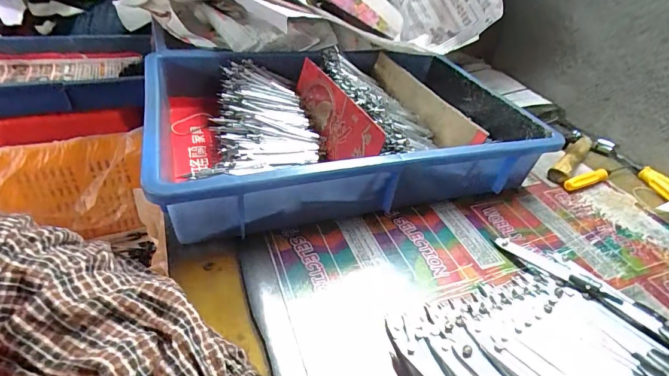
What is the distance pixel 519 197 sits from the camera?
45.1cm

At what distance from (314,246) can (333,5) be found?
364mm

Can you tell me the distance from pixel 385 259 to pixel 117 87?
70.3 cm

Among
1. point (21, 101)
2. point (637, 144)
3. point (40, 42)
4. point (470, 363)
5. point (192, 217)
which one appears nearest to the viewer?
point (470, 363)

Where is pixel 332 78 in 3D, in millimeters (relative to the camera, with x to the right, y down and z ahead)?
(-3, -139, 478)

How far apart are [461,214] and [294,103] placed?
0.857ft

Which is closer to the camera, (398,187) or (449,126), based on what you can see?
(398,187)

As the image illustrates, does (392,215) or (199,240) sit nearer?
(199,240)

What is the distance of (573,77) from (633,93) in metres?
0.09

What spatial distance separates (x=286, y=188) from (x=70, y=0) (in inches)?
46.94

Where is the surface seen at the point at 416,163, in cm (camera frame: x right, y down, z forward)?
(7.9, -2.4, 35.8)

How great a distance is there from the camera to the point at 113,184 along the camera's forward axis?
0.72 m

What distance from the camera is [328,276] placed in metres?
0.34

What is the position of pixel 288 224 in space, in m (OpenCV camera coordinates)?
(-0.045, 0.035, 0.367)

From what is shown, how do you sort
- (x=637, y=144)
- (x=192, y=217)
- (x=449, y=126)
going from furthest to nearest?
(x=637, y=144) → (x=449, y=126) → (x=192, y=217)

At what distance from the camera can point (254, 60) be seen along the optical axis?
0.52 meters

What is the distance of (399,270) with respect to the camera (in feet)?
1.13

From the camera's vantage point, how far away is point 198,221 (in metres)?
0.32

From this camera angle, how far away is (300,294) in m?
0.32

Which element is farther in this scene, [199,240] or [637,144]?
[637,144]

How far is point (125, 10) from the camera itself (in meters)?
0.75

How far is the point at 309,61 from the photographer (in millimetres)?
511

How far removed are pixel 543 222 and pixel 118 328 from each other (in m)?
0.42
